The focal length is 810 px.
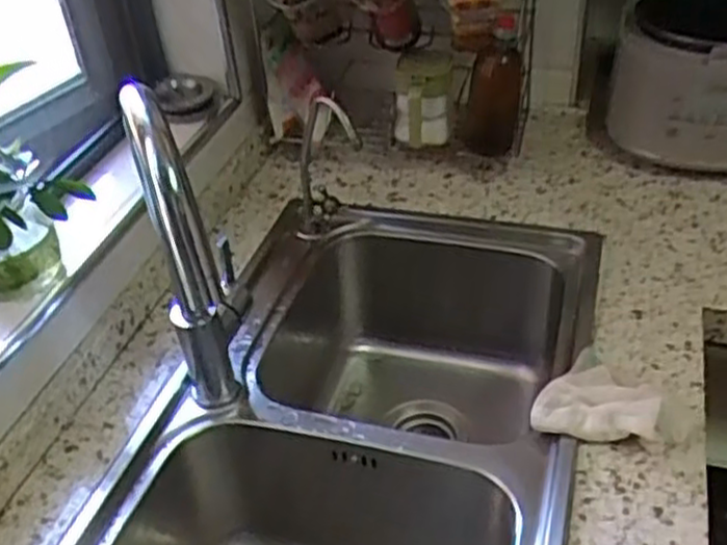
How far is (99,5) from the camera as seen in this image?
38.42 inches

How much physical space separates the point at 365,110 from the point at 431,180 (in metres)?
0.146

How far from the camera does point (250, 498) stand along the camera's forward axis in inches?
31.86

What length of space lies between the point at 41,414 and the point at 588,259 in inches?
24.14

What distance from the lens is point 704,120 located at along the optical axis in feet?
3.268

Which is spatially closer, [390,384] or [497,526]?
[497,526]

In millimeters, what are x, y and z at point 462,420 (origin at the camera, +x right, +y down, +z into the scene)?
(126, 188, 1029)

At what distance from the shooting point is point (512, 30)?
1.043 meters

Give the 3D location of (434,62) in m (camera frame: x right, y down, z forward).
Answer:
(0.090, -0.267, 1.030)

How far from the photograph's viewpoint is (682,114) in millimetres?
998

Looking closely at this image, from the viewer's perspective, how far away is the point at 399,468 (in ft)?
2.494

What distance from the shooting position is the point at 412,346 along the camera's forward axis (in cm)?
108.4

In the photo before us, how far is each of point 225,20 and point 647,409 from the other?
67.9cm

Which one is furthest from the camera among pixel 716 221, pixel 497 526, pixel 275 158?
pixel 275 158

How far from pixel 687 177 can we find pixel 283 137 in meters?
0.536

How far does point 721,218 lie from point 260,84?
1.983 ft

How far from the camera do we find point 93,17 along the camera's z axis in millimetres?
969

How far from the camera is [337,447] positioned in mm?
774

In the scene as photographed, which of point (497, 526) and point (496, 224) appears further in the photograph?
point (496, 224)

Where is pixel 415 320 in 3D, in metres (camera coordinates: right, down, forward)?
(0.069, 0.064, 1.070)

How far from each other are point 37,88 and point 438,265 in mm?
600

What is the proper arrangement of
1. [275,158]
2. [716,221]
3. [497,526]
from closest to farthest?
[497,526] < [716,221] < [275,158]

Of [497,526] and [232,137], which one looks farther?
[232,137]
